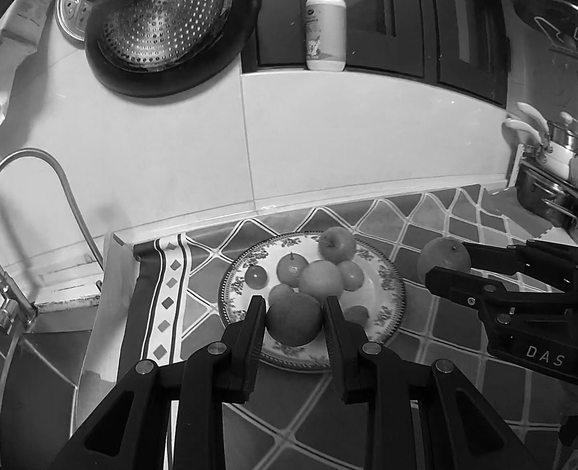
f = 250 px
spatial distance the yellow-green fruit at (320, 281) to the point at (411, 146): 312mm
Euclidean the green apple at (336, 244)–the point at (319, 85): 220mm
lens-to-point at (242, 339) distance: 88mm
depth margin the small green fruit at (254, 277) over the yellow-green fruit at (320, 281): 40mm
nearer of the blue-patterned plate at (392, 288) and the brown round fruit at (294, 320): The brown round fruit
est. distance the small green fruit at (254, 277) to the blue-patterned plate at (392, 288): 164mm
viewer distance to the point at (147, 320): 254mm
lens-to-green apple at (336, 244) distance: 299mm
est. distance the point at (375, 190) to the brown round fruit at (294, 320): 345mm
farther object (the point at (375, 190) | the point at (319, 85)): The point at (375, 190)
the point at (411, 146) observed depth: 381mm
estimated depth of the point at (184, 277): 317mm
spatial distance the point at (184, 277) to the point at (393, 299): 272mm
